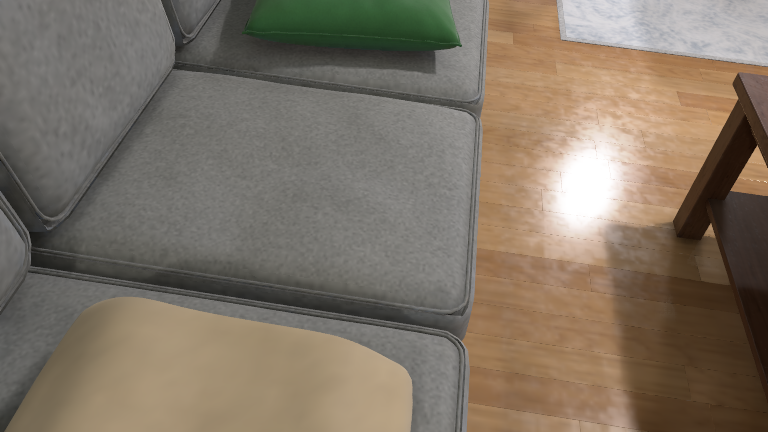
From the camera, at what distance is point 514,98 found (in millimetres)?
2025

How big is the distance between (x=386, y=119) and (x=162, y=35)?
413mm

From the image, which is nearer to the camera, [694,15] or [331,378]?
[331,378]

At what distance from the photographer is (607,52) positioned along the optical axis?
226.7 centimetres

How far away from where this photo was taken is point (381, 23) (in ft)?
4.10

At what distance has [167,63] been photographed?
115.1 centimetres

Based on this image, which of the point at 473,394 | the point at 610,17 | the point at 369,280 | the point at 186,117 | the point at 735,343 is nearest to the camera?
the point at 369,280

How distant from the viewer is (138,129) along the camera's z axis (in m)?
1.11

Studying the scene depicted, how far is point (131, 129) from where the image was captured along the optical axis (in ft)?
3.65

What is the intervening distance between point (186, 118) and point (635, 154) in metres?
1.29

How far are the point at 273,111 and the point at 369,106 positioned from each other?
0.567 ft

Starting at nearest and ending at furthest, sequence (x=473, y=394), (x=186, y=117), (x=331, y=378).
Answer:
(x=331, y=378), (x=186, y=117), (x=473, y=394)

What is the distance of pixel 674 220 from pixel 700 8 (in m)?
1.31

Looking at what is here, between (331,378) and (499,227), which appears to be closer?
(331,378)

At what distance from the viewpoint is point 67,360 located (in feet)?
2.29

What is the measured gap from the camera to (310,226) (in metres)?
0.96

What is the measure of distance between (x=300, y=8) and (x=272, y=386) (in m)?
0.80

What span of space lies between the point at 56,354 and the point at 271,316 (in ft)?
0.85

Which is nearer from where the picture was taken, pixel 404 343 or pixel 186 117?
pixel 404 343

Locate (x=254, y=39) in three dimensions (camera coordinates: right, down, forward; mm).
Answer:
(-266, -362, 1336)

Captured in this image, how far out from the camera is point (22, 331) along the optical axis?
82.1 centimetres

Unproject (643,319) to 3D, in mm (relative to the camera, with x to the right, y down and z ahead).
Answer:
(574, 229, 1440)

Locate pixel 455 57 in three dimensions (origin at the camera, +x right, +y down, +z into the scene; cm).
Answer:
(14.8, -32.8, 134.6)
